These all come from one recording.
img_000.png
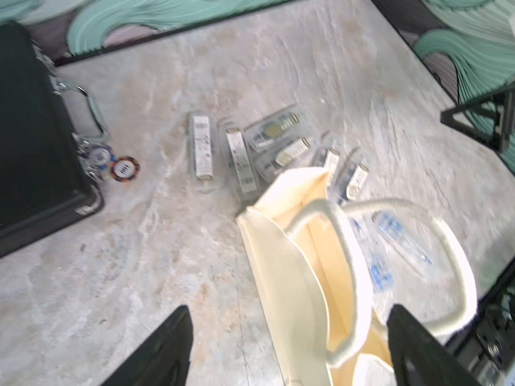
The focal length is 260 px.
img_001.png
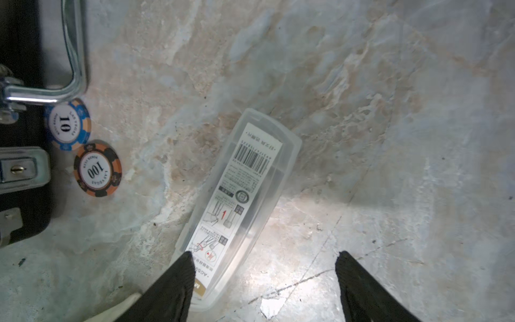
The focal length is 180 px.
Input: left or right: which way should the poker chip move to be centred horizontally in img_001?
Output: Right.
